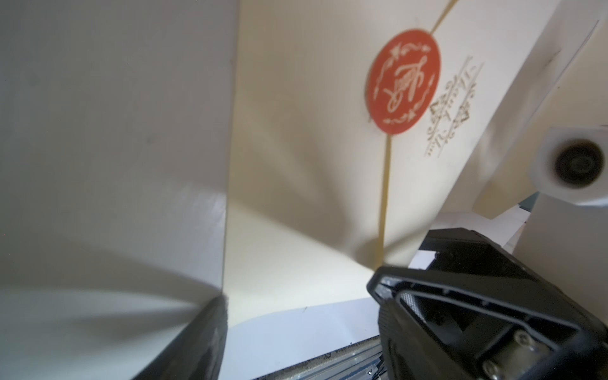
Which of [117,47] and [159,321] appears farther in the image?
[159,321]

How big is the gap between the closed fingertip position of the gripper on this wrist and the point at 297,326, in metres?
0.07

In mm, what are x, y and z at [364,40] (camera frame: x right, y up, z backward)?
(18, 41, -63)

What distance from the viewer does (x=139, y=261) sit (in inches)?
2.68

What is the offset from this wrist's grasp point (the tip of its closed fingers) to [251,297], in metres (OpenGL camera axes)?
(-0.025, 0.002, -0.007)

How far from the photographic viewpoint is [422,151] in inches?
3.83

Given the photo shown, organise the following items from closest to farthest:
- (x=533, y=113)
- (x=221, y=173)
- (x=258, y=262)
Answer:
(x=221, y=173), (x=258, y=262), (x=533, y=113)

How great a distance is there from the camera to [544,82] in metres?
0.15

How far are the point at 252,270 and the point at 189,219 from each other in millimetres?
38

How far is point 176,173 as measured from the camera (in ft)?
0.20

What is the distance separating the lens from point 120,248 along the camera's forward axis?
0.06 metres

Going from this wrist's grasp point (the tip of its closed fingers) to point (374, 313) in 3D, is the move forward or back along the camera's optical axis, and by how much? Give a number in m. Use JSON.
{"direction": "forward", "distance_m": 0.129}

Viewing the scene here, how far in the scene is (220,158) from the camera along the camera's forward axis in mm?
64

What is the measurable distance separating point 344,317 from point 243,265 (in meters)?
0.14

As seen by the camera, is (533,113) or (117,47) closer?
(117,47)

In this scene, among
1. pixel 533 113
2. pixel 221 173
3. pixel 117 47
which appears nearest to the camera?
pixel 117 47

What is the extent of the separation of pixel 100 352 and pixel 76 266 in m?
0.04

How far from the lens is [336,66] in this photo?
6.4 centimetres

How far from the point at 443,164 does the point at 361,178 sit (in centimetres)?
5.1

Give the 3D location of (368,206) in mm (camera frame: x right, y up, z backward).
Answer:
(32, -8, -105)

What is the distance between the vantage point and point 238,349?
0.408ft

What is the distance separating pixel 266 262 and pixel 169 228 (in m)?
0.04

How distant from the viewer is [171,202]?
64 mm

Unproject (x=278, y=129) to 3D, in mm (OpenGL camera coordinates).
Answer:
(-8, 18, -68)

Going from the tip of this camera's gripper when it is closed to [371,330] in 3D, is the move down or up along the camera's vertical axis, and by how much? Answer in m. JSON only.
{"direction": "down", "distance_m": 0.106}

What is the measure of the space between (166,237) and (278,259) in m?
0.05
